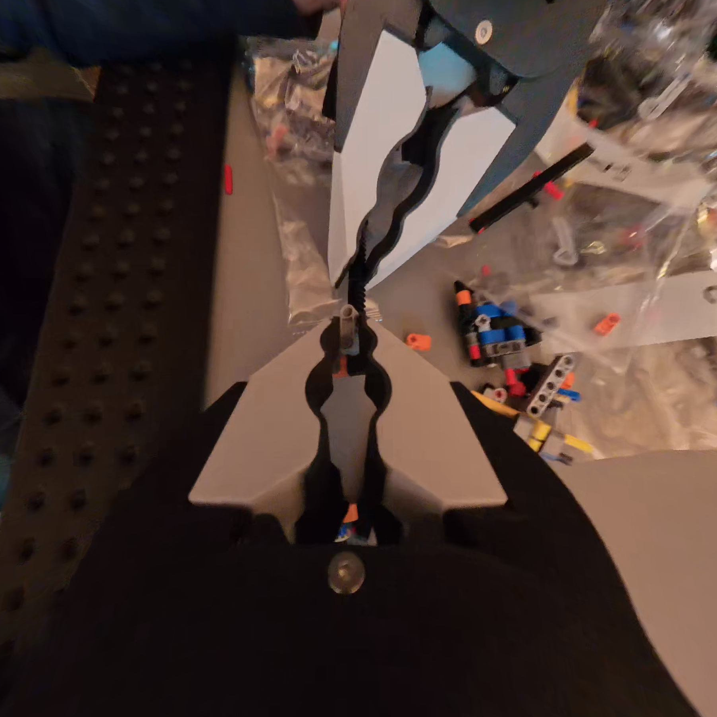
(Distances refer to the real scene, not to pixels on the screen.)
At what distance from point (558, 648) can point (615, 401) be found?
20.4cm

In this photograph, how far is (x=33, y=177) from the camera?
314mm

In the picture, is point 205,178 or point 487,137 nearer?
point 487,137

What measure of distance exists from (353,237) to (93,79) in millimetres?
733

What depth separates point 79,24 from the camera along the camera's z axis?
209mm

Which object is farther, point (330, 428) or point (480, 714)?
point (330, 428)

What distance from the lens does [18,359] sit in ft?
0.933

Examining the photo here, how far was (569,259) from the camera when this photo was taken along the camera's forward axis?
0.722 feet

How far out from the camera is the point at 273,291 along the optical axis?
8.48 inches

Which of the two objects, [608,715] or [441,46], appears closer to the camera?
[608,715]

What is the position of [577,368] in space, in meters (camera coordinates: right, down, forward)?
(0.137, 0.005, 0.206)

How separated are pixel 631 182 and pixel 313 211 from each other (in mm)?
203

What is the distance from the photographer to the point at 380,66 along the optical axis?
11.6cm

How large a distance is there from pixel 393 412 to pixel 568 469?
16.3cm

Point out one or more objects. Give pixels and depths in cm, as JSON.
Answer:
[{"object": "black studded strip", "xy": [133, 258], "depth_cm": 19.5}, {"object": "small grey connector", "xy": [348, 328], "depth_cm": 14.5}]

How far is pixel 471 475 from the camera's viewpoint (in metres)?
0.070

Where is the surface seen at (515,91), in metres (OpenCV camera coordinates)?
(0.062, -0.106, 0.125)

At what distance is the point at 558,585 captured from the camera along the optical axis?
53mm
